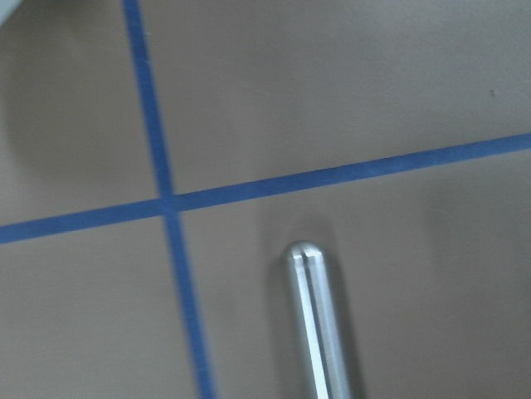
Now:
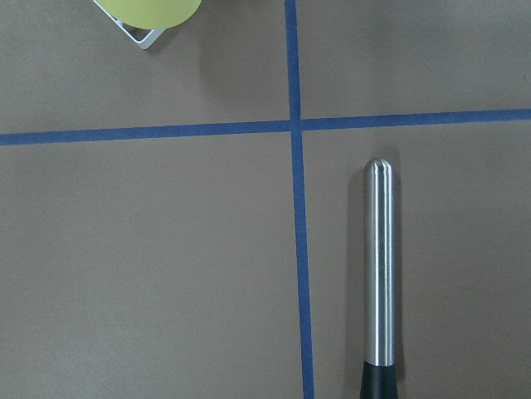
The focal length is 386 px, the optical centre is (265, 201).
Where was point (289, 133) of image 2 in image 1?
[160, 218]
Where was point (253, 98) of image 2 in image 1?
[96, 173]
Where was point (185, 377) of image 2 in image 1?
out of view
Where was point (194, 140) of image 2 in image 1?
[8, 250]
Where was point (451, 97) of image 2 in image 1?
[394, 134]
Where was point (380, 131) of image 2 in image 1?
[298, 198]
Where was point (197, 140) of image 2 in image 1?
[13, 250]
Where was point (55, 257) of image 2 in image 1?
out of view
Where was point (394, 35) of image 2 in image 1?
[297, 56]
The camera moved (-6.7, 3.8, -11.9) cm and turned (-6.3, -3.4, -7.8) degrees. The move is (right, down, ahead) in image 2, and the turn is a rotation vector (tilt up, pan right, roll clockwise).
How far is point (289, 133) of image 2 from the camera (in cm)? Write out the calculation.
Match in image 1: (160, 218)
Lens distortion: small
With the camera's turn undone = (160, 218) rotated by (6.3, 3.4, 7.8) degrees = (185, 163)
Disparity in x = 185 - 289 = -104 px
Pixels from centre = 185 - 265 = -80 px
Depth = (focal length × move right - pixels from centre × move ahead) / disparity = (386 × (-6.7) - (-80) × (-11.9)) / (-104) = (-2586.2 - 952) / (-104) = -3538.2 / (-104) = 34.0 cm
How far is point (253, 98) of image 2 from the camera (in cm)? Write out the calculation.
Match in image 1: (96, 173)
Lens distortion: small
With the camera's turn undone = (96, 173) rotated by (6.3, 3.4, 7.8) degrees = (128, 110)
Disparity in x = 128 - 253 = -125 px
Pixels from centre = 128 - 265 = -137 px
Depth = (focal length × move right - pixels from centre × move ahead) / disparity = (386 × (-6.7) - (-137) × (-11.9)) / (-125) = (-2586.2 - 1630.3) / (-125) = -4216.5 / (-125) = 33.7 cm
